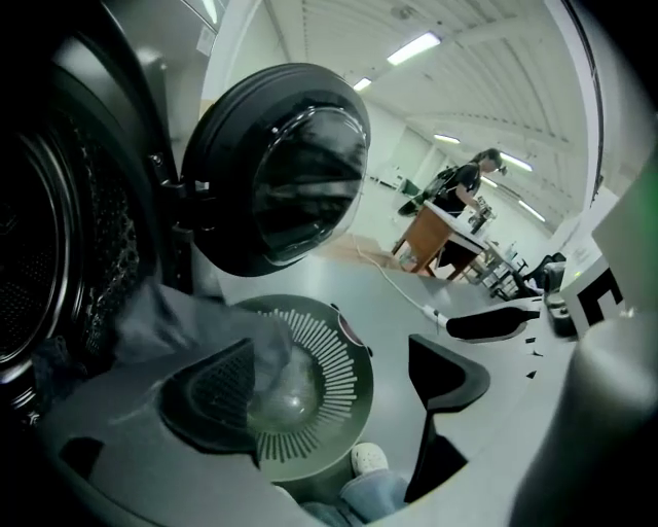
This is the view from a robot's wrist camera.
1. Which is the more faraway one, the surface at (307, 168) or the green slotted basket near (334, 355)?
the green slotted basket near (334, 355)
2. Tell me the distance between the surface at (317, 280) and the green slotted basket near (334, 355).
~40.2 centimeters
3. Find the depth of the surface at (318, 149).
~22.2 centimeters
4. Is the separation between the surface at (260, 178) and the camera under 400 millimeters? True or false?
true
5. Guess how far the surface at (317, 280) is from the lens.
~73.8 centimeters
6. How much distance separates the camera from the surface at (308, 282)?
~71.3 centimeters
